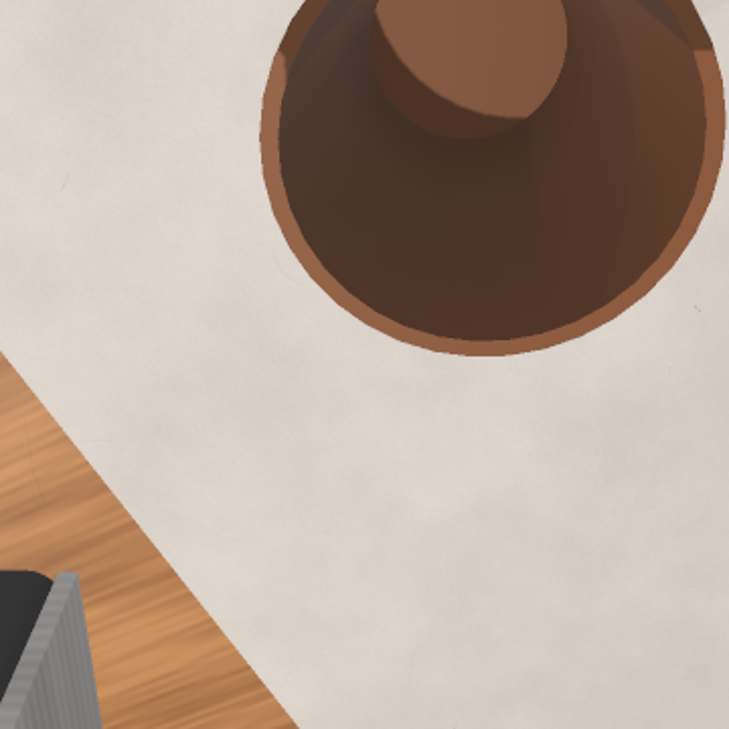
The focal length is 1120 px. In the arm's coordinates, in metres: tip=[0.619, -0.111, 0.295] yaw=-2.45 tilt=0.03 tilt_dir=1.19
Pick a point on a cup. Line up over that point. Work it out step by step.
Cup: at (491, 160)
Spot straight below the gripper: (455, 72)
Offset right in the picture ≈ 0.008 m
Offset up in the picture ≈ -0.017 m
Picture right, in the arm's axes = (cos(yaw), sin(yaw)) = (cos(-2.45), sin(-2.45)) = (-0.770, -0.638)
Picture up, in the arm's axes = (-sin(yaw), cos(yaw)) = (0.638, -0.770)
Move = offset right × picture right + offset up × picture up = 0.008 × (-0.770, -0.638) + (-0.017) × (0.638, -0.770) = (-0.017, 0.008) m
Target = tip + move = (0.619, -0.111) + (-0.017, 0.008) = (0.602, -0.103) m
Distance to move = √((-0.017)² + 0.008²) = 0.019 m
Lined up before moving (within 0.02 m)? 0.019 < 0.02, so yes
